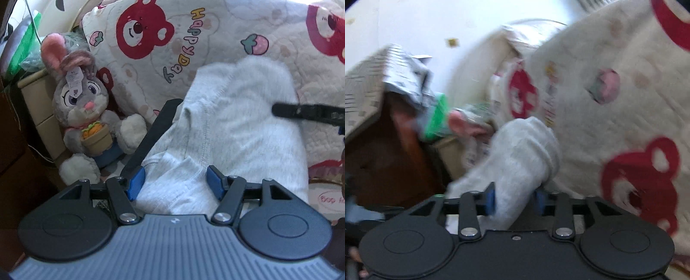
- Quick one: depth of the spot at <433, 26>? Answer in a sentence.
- I'd estimate 34.9 in.
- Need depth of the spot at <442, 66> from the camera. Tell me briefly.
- Looks like 37.3 in.
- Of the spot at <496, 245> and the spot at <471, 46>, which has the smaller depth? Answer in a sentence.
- It looks like the spot at <496, 245> is nearer.
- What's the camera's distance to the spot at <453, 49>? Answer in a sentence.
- That's 37.2 in.
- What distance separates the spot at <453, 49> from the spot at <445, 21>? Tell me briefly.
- Estimated: 12.9 in.
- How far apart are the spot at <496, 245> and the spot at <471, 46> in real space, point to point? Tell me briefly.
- Roughly 48.9 in.
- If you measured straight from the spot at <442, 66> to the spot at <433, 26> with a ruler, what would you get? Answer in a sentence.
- It comes to 17.0 in.
